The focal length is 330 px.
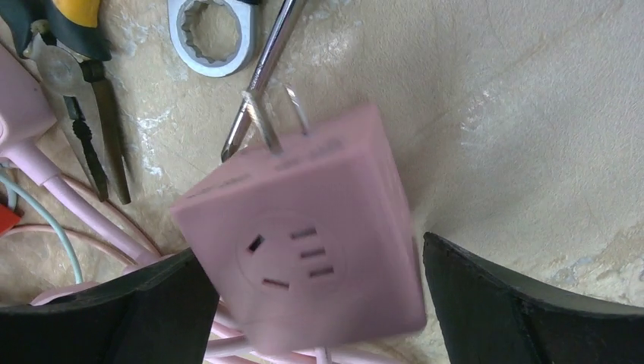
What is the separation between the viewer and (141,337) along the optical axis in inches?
3.10

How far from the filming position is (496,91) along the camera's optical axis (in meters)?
0.121

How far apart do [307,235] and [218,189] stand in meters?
0.027

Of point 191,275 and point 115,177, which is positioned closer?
point 191,275

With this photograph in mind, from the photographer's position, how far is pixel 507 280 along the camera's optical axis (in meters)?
0.089

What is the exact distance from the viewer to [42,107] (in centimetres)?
13.3

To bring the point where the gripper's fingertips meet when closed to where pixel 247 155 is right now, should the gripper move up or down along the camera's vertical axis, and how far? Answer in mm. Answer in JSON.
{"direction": "up", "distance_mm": 38}

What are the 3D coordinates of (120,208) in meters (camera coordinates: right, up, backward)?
(-0.105, -0.011, -0.165)

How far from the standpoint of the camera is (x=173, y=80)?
0.132m

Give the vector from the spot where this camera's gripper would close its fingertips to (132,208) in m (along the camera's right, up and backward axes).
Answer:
(-0.096, 0.015, -0.016)

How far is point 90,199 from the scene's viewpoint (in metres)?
0.163

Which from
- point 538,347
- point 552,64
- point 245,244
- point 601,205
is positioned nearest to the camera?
point 538,347

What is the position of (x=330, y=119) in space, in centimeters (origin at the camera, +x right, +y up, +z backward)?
(0.1, 2.7, -13.1)

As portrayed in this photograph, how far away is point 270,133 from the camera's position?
0.122m

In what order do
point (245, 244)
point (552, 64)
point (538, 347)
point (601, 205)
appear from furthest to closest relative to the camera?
1. point (601, 205)
2. point (552, 64)
3. point (245, 244)
4. point (538, 347)

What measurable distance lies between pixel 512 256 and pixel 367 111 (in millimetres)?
98

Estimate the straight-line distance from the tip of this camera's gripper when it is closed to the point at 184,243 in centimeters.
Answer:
7.6

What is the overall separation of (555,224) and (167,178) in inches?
6.91

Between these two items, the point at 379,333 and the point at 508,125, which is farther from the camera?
the point at 508,125

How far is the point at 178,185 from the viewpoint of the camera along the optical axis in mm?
155

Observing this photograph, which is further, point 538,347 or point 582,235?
point 582,235

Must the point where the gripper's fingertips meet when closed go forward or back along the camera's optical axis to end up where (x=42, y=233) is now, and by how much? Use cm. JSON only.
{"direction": "forward", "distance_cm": 3.0}

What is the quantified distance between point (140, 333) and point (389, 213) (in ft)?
0.222

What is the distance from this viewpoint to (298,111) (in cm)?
13.0

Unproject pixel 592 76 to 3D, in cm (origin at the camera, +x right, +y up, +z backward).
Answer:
(9.4, 3.9, -11.6)

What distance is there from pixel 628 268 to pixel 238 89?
188mm

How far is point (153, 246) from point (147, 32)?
0.105m
